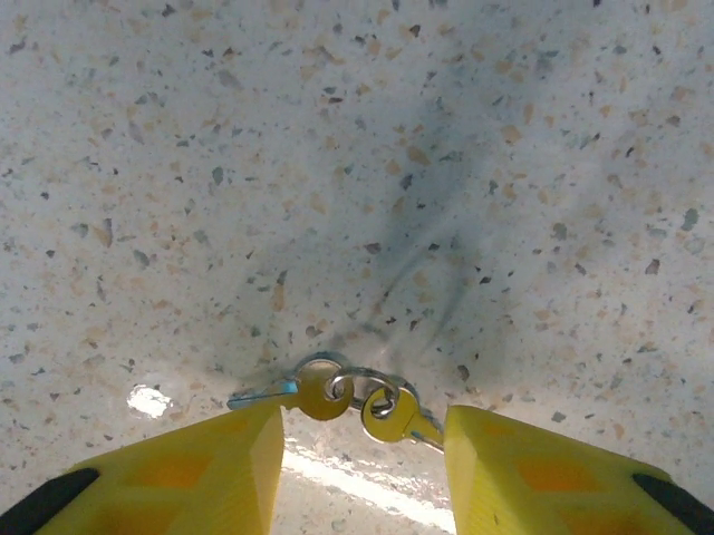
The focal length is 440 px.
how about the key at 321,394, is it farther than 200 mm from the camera no
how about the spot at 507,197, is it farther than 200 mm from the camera no
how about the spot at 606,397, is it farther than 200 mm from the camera no
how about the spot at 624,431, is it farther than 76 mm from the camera yes
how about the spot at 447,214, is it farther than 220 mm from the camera no
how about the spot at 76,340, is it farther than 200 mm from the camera no
